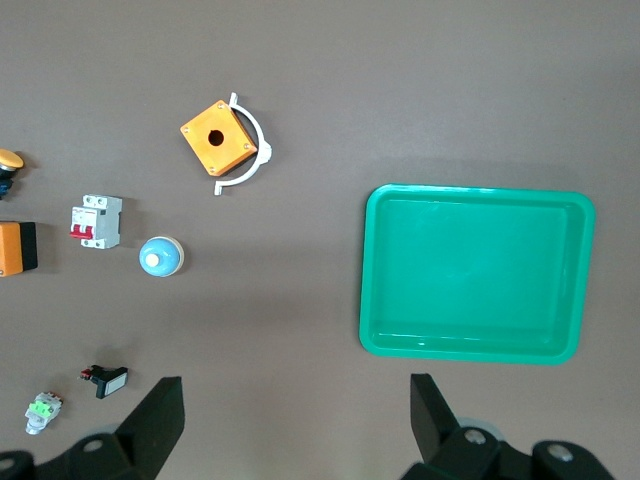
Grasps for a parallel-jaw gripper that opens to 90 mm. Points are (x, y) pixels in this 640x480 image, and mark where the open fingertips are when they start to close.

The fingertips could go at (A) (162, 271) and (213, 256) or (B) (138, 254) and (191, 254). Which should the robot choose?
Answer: B

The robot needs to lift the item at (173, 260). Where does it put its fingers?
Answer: [[154, 231], [175, 278]]

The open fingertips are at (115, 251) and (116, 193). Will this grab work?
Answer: No

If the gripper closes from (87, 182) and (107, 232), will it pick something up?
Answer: No

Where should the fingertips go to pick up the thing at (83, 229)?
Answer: [[100, 192], [103, 250]]

